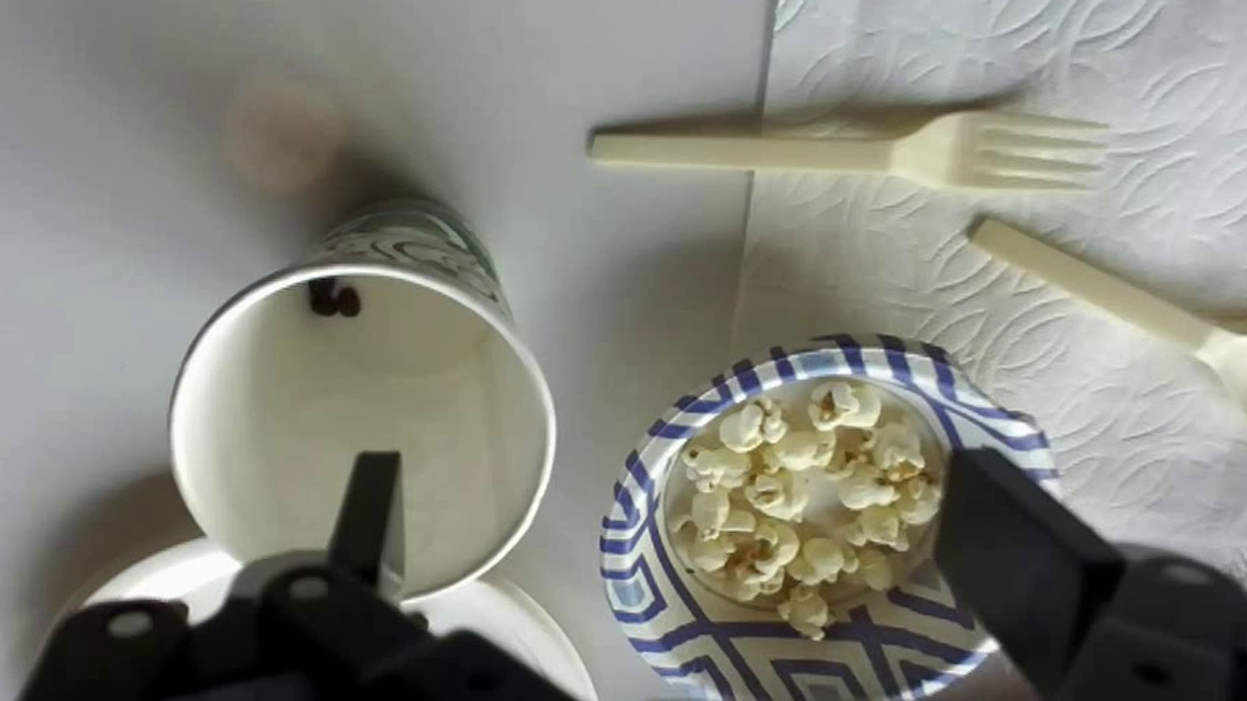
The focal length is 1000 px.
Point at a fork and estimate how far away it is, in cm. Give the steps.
Position in the image: (838, 150)
Edges: (590, 150), (1104, 150)
Size in the image = 1104 - 590 = 514 px
Real size: about 15.4 cm
Depth = focal length * real size / size in the image = 1000 * 15.4 / 514 = 30.0 cm
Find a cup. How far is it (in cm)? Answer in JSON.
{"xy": [373, 402], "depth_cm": 32.3}
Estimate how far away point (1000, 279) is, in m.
0.322
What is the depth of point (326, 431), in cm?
29.6
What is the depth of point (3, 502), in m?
0.368
